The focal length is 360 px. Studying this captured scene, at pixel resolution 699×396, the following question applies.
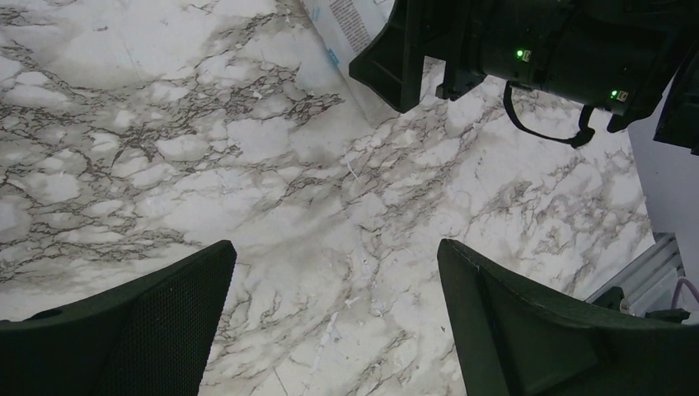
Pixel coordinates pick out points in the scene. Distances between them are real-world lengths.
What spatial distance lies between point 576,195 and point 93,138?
2.046 ft

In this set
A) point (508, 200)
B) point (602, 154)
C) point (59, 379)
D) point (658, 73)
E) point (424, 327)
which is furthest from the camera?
point (602, 154)

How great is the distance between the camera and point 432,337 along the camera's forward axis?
41.4 centimetres

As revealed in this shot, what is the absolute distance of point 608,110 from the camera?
8.33 inches

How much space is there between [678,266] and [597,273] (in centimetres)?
26.3

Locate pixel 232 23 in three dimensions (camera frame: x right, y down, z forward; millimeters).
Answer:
(-112, -166, 329)

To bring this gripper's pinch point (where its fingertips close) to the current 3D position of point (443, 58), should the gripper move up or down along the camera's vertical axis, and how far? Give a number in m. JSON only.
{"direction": "up", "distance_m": 0.122}

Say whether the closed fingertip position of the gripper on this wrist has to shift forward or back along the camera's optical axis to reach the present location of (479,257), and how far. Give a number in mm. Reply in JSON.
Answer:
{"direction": "back", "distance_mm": 31}

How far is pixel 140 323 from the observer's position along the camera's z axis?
0.084m

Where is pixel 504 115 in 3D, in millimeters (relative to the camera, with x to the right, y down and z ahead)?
(209, -120, 493)

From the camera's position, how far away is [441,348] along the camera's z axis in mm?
419

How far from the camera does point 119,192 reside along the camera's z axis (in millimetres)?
280

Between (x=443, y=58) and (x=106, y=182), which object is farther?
(x=106, y=182)

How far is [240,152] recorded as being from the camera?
32.6 centimetres

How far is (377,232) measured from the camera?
1.271 feet

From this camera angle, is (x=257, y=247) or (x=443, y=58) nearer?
(x=443, y=58)

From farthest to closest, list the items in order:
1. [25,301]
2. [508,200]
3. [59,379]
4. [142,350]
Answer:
[508,200] → [25,301] → [142,350] → [59,379]

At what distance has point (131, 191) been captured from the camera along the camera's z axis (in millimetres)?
284

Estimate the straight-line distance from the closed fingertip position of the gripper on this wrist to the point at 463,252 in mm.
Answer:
52

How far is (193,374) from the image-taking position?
0.111 metres

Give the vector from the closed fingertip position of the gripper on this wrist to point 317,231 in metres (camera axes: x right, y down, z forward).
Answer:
(-0.028, 0.010, 0.207)

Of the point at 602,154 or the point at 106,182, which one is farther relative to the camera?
the point at 602,154

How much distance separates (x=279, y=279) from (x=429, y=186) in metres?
0.204

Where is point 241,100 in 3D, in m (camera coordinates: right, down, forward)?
(-0.103, -0.094, 0.329)

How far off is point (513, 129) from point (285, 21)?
1.104 feet

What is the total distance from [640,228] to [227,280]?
759 mm

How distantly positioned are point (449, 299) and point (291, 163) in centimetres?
24.4
